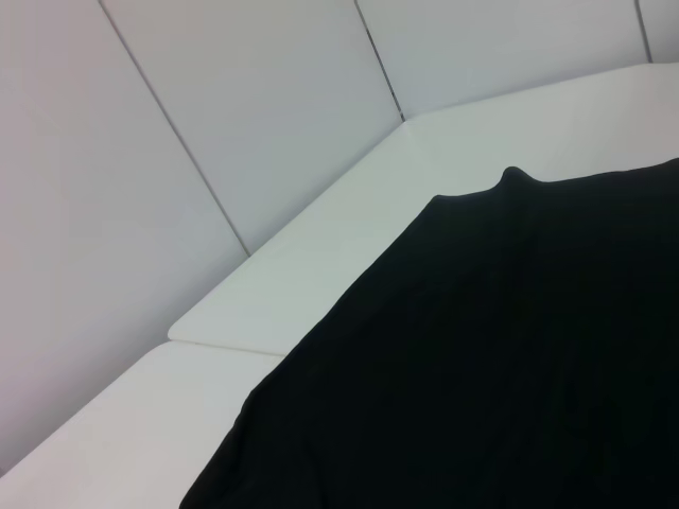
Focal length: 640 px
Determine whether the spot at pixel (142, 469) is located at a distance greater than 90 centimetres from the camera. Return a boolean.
false

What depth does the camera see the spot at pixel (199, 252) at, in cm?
around 87.7 centimetres

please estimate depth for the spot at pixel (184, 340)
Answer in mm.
around 760 millimetres

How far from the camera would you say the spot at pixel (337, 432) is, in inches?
around 18.8 inches

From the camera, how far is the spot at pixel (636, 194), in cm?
around 58.1 centimetres

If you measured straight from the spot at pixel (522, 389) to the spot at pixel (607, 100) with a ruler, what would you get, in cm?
around 51.1 centimetres

